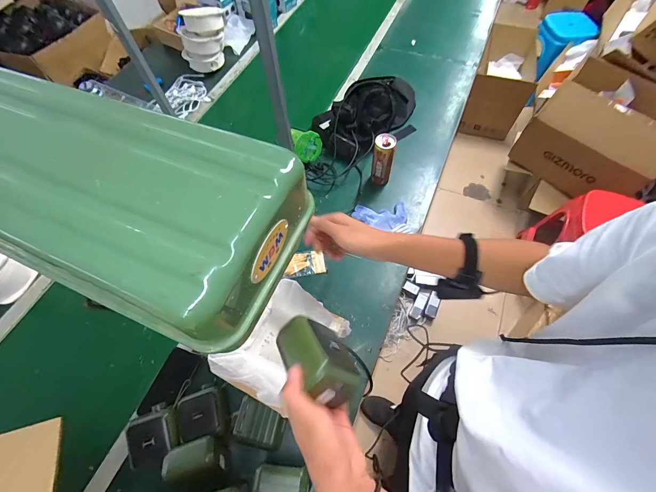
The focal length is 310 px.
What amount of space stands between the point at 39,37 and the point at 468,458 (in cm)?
265.8

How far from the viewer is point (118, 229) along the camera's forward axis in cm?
18.5

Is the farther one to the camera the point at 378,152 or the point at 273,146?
the point at 378,152

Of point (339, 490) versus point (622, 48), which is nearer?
point (339, 490)

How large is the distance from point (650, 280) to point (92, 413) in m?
0.94

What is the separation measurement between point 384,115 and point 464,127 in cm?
136.0

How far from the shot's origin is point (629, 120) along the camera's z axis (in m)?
1.24

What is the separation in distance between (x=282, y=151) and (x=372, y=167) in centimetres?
73.5

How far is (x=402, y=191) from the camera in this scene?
0.90 metres

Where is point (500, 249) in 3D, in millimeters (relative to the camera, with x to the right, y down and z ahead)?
(254, 5, 455)

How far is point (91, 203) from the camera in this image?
0.20 metres

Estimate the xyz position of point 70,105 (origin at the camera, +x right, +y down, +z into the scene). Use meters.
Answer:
(-0.206, -0.112, 0.247)

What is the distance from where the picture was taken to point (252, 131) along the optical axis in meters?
1.49

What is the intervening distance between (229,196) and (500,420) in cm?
37.1

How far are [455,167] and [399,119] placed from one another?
106.6 centimetres

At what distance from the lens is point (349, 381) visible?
357mm

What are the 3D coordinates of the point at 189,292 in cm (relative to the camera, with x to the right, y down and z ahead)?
(-7.5, 2.5, 16.6)

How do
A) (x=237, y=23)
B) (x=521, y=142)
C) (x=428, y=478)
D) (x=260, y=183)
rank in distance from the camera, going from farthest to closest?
(x=521, y=142), (x=237, y=23), (x=428, y=478), (x=260, y=183)

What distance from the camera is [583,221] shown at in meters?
1.34

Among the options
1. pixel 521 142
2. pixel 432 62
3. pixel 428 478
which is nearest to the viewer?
pixel 428 478

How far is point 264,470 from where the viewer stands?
0.53 meters

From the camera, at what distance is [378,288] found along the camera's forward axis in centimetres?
76.9
